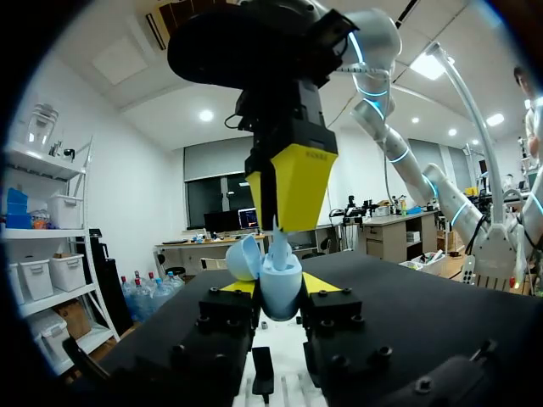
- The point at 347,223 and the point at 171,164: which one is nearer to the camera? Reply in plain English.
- That's the point at 347,223.
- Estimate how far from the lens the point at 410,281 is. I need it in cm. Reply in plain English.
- About 31.7 cm.
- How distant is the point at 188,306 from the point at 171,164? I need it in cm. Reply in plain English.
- approx 344.7 cm
